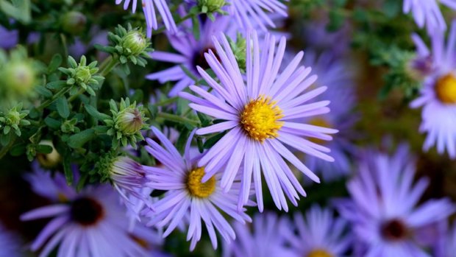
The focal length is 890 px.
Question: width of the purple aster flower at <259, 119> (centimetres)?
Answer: 3.6 cm.

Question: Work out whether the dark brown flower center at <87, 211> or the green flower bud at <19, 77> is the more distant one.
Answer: The dark brown flower center.

